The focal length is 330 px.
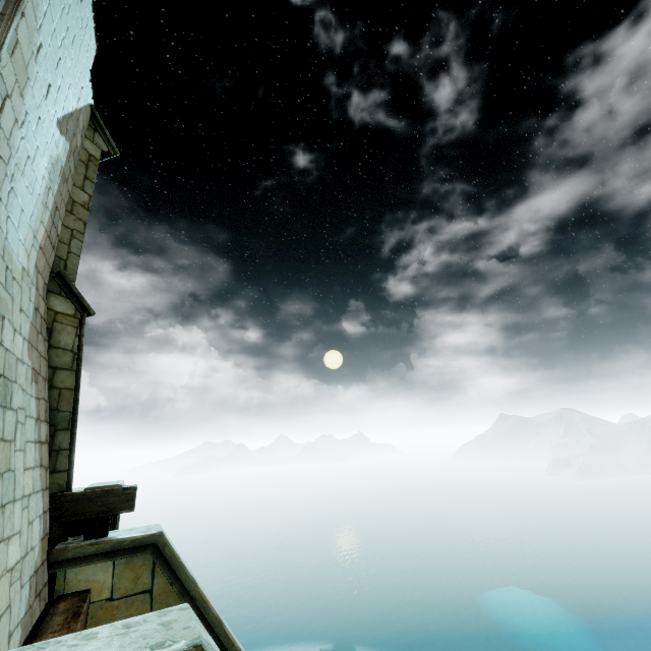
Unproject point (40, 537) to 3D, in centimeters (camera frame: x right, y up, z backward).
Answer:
(-431, -321, -492)

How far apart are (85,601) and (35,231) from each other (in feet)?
19.0

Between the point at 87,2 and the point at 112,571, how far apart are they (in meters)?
10.7

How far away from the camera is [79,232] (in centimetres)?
692

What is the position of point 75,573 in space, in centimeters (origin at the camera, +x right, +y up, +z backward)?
(-414, -410, -539)

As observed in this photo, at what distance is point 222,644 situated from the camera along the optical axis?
5.96 meters

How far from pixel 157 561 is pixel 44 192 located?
6728 mm

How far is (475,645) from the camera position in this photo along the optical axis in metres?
72.1

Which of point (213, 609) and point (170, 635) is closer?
point (170, 635)

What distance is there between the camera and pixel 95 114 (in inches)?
303

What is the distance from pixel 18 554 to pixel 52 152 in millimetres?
6039

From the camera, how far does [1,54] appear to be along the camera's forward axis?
3.60 metres

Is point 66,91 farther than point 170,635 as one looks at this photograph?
Yes

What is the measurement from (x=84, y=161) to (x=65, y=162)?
1.22 metres

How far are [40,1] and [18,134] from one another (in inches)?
74.8

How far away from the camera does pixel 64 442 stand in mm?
5996

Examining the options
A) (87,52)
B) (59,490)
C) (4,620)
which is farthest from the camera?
(87,52)

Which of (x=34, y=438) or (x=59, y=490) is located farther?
(x=59, y=490)

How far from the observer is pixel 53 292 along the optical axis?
620 cm

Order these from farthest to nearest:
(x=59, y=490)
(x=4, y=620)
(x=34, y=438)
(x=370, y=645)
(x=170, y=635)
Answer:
(x=370, y=645) → (x=59, y=490) → (x=34, y=438) → (x=4, y=620) → (x=170, y=635)

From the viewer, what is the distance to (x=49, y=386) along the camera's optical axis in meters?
5.89

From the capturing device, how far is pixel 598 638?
213 ft

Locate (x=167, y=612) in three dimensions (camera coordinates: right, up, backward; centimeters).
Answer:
(-145, -263, -298)
